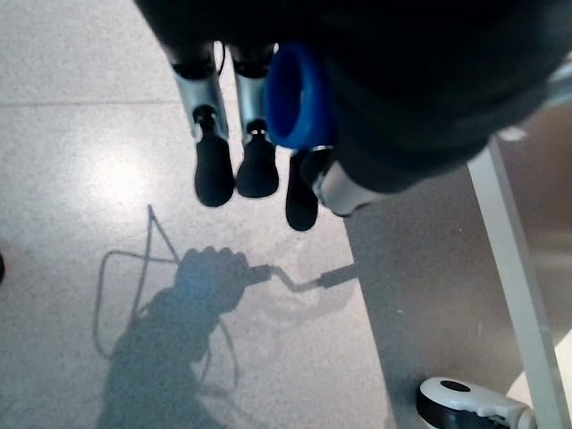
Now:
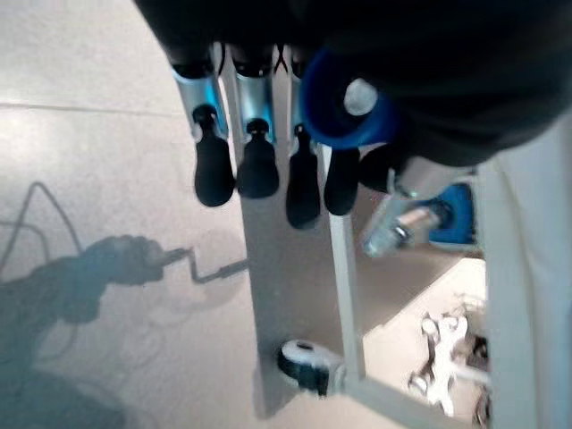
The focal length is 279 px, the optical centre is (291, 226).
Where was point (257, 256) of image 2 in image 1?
[368, 262]
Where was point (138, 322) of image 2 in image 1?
[236, 351]
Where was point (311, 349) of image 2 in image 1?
[466, 389]
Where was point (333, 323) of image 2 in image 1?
[482, 353]
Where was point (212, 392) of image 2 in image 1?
out of view
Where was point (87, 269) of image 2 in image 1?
[175, 284]
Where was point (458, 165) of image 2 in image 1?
on the gripper
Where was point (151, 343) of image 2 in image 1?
[252, 380]
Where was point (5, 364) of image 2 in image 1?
[87, 407]
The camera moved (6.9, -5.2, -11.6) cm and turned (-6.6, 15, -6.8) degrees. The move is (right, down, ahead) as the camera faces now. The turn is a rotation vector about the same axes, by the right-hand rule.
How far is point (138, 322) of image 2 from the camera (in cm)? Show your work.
Match in image 1: (236, 351)
Lens distortion: small
Without the rotation = (236, 351) rotated by (6.6, -15, 6.8) degrees = (145, 312)
Disparity in y = 312 - 322 = -10 px
Pixels from centre = 312 - 226 = 86 px
Depth = (focal length × move down - pixels from centre × move ahead) / disparity = (279 × (-5.2) - 86 × (-11.6)) / (-10) = (-1450.8 - (-997.6)) / (-10) = -453.2 / (-10) = 45.3 cm
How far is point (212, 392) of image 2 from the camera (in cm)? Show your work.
Match in image 1: out of view, so can't triangulate
Depth ≈ 53.1 cm
